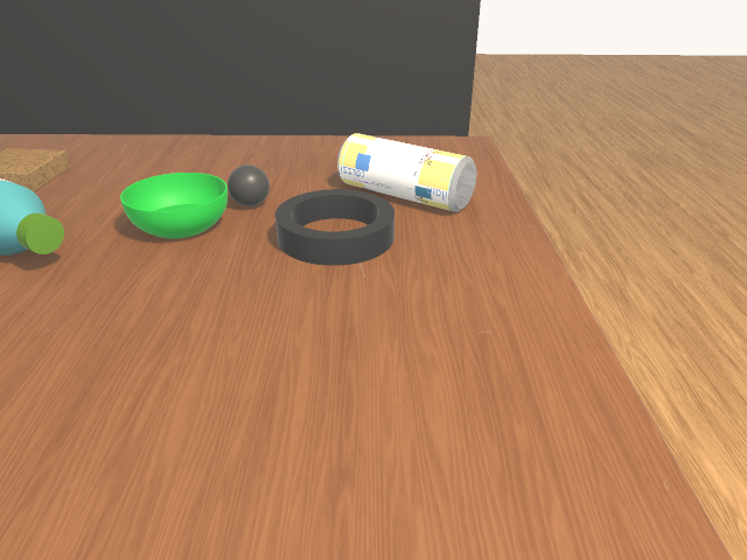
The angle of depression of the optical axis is 31 deg.
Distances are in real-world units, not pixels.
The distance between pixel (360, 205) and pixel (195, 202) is 6 in.
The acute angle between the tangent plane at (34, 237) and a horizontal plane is 90 deg.
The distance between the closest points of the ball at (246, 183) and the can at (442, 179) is 3 in.
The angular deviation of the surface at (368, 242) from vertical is 0 deg.
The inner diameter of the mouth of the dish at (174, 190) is 3 in.
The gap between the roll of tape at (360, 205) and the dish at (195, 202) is 2 in.
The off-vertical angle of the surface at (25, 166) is 89 deg.
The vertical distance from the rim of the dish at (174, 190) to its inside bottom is 1 in.
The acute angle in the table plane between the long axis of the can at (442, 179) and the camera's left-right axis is 33 deg.
